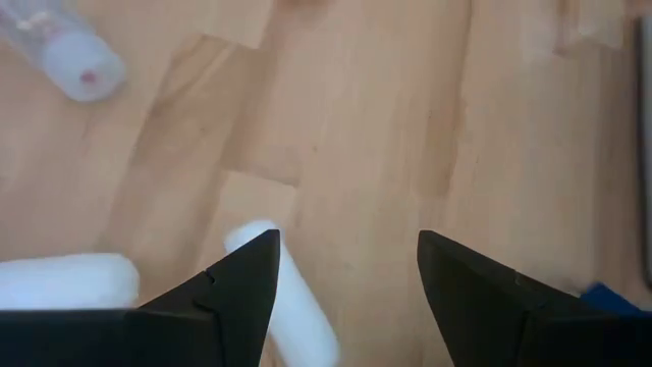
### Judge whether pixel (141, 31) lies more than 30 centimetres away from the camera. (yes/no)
no

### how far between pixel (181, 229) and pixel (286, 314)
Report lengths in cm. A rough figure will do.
Close to 7 centimetres.

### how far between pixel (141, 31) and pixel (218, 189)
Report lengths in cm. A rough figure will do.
Just about 11 centimetres.

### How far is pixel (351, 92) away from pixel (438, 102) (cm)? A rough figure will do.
6 centimetres

